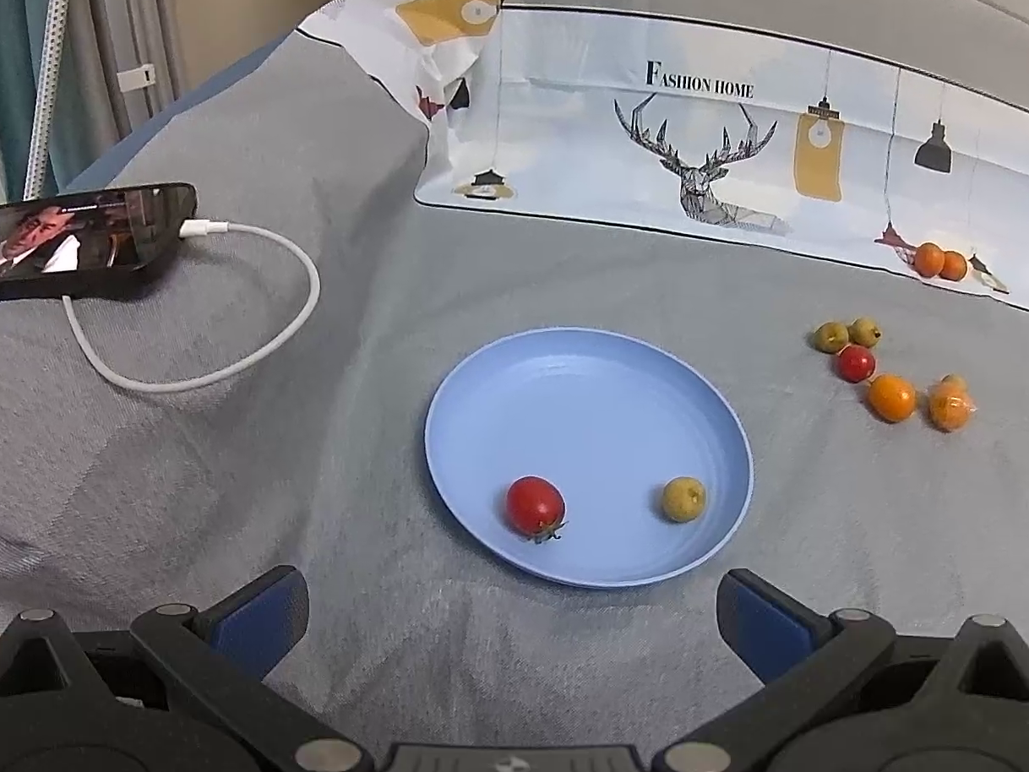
Estimate depth: the printed sheet located at (789, 145). In metres, please. 0.634
What depth would a depth sensor at the camera report for the phone located at (54, 247) (metres)? 0.223
check: width of the red tomato located at (536, 504) < 0.02 m? Yes or no? No.
Of the blue plate located at (586, 399) and the red tomato located at (536, 504), which lies nearer to the camera? red tomato
Report the depth value at the wrapped orange located at (950, 405). In metres, please. 0.415
